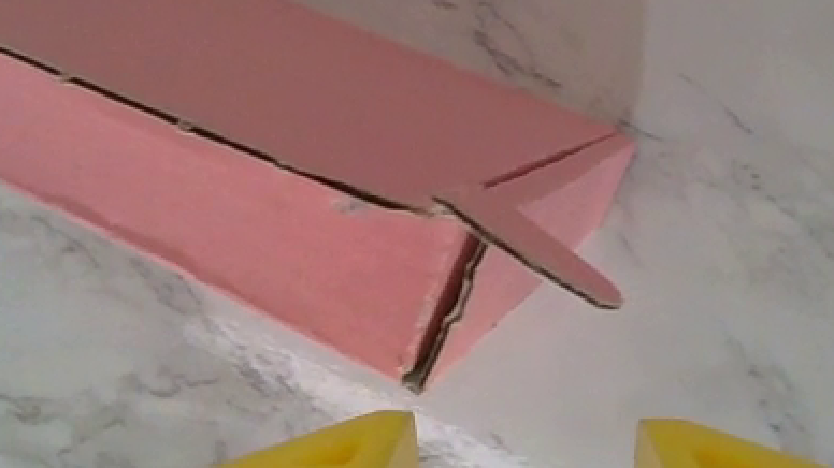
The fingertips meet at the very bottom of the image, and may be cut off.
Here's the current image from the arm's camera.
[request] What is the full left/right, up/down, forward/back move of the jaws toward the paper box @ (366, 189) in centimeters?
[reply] left by 2.1, up by 1.9 and forward by 2.7
